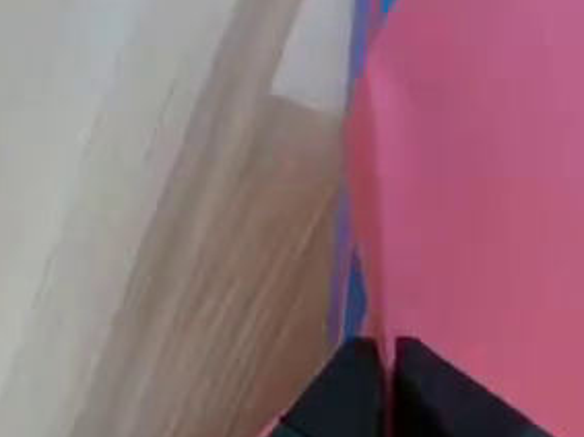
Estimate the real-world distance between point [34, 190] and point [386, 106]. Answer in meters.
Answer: 0.104 m
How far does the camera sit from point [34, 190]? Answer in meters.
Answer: 0.198 m
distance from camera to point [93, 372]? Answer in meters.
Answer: 0.197 m
